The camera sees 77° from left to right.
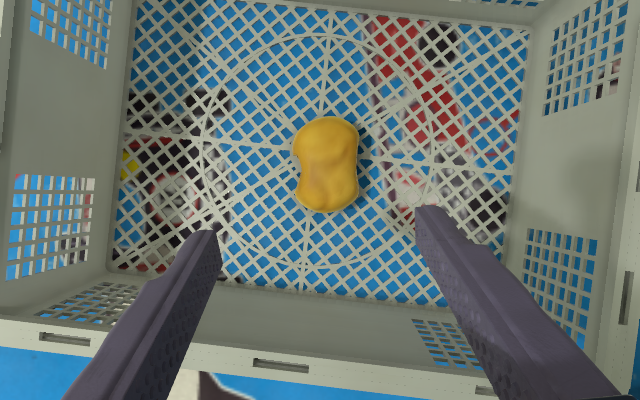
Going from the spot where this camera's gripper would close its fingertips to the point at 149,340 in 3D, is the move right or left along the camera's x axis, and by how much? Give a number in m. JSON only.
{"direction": "left", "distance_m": 0.041}

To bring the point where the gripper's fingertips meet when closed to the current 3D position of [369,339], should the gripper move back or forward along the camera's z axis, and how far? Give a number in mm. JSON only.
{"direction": "forward", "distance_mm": 118}

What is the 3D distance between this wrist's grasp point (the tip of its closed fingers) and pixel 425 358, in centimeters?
14.9

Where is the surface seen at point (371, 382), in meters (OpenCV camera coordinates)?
(0.029, 0.103, 0.228)

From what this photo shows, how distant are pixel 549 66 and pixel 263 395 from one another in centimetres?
38.1

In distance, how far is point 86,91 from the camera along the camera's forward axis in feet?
1.051

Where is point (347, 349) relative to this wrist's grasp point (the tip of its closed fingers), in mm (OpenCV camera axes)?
(19, 83, 97)

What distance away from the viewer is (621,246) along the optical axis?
0.733ft

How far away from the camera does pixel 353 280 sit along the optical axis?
37.2cm

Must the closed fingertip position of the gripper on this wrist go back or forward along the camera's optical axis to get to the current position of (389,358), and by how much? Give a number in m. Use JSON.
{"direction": "forward", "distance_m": 0.091}

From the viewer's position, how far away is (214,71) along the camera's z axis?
368mm

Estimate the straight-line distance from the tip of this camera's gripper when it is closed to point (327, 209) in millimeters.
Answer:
174

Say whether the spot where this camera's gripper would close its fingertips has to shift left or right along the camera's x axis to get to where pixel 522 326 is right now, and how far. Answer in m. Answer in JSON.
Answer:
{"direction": "right", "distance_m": 0.046}

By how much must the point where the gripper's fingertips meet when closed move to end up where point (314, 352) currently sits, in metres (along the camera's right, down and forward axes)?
(-0.002, 0.081, 0.087)

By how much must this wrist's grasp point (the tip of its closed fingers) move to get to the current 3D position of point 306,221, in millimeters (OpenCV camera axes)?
(-11, 5, 200)

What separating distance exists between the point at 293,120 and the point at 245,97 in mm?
49

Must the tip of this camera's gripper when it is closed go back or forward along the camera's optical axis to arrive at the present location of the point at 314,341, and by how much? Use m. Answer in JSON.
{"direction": "forward", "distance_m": 0.104}

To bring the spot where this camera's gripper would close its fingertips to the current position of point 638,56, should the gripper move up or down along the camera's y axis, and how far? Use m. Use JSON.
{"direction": "up", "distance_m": 0.095}

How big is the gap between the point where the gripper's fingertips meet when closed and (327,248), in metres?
0.207

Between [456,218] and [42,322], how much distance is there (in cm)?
31.8
